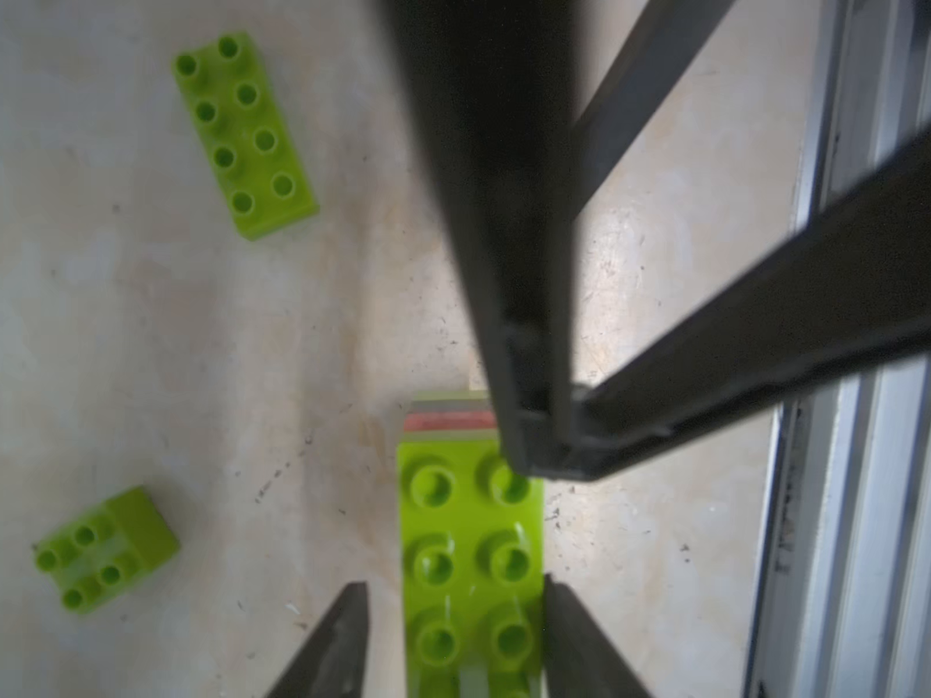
1. narrower than 5 centimetres, the long lime green brick at [220, 74]?
Yes
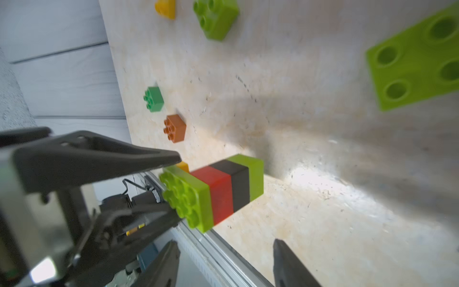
2. narrower than 7 centimetres, the orange brick at [176, 127]?
Yes
